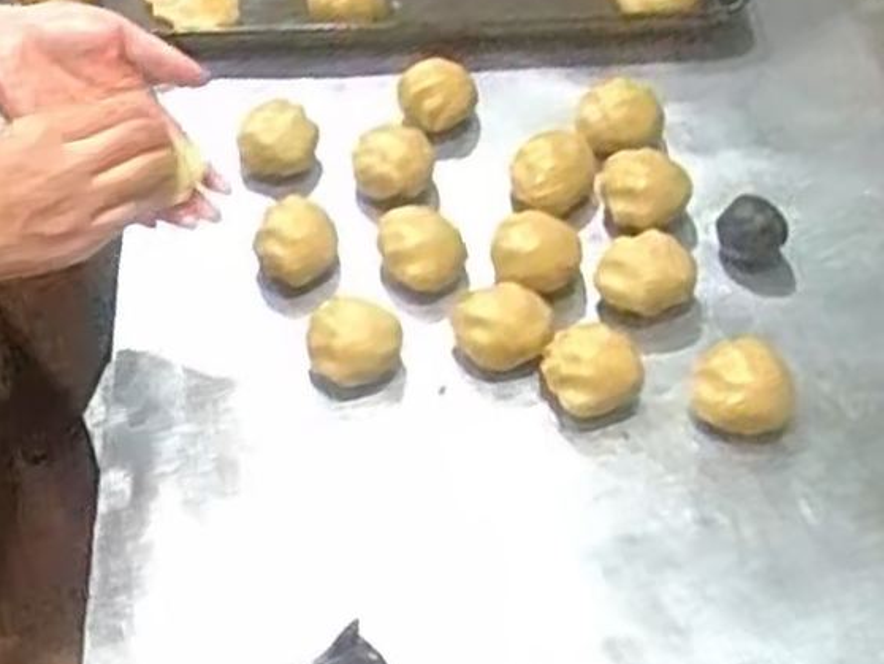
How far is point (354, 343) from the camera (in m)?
0.742
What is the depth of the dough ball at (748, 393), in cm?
72.8
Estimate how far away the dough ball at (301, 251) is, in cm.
81.6
